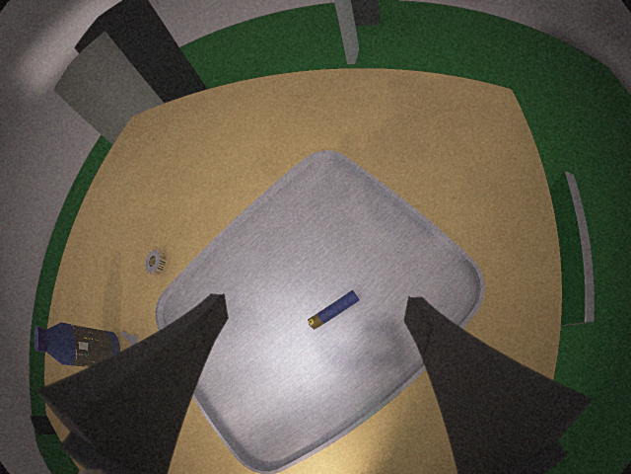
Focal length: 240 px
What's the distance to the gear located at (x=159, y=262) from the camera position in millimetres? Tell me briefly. 248 mm from the camera.
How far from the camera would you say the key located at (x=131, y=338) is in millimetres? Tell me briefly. The depth is 227 mm.
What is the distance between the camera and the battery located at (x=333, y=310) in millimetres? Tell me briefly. Roughly 181 mm from the viewpoint.
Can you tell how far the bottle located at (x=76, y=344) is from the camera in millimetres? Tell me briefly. Estimated at 163 mm.
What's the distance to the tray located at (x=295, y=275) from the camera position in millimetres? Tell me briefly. The tray located at (x=295, y=275) sits about 210 mm away.
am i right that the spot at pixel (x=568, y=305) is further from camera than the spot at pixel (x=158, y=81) No.
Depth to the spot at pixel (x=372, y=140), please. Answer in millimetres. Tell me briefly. Depth: 251 mm.
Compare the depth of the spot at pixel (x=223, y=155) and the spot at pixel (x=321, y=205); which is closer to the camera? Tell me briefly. Going with the spot at pixel (x=321, y=205).
